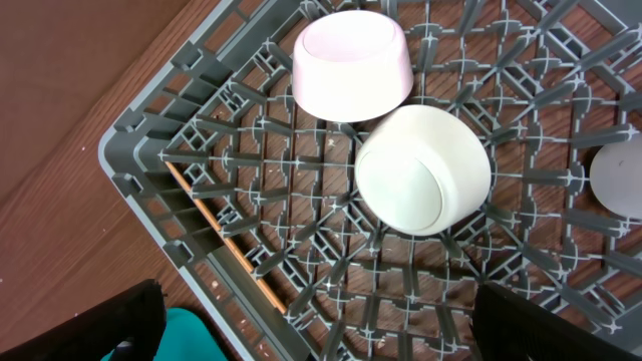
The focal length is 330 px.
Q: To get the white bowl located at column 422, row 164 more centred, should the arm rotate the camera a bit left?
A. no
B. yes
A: A. no
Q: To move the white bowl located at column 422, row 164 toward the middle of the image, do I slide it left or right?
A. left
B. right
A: A. left
